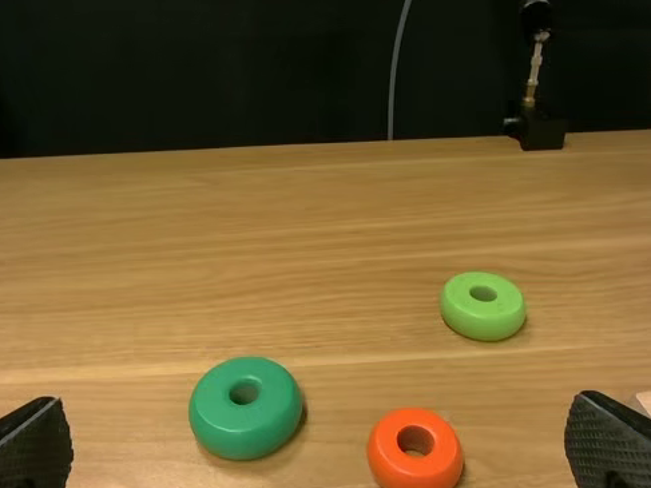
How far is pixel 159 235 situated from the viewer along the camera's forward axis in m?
0.440

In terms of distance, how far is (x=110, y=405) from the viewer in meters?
0.284

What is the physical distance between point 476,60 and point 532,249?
0.360 meters

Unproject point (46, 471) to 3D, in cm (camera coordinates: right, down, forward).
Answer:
(-4.0, 3.2, 7.3)

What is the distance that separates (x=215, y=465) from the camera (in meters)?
0.253

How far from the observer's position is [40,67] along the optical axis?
65.0 cm

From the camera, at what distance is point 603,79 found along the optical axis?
735mm

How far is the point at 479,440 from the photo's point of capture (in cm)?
26.4

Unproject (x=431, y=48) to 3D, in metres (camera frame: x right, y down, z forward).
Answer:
(0.135, -0.250, 0.667)

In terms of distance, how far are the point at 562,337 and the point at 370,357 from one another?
0.120 meters

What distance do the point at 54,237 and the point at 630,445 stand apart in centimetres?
46.3

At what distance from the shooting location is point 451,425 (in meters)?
0.272

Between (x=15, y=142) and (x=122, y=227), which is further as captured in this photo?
(x=15, y=142)

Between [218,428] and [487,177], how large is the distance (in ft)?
1.258

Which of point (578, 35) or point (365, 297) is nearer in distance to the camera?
point (365, 297)

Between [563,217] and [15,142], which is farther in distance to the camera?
[15,142]

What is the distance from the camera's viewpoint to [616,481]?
0.070m
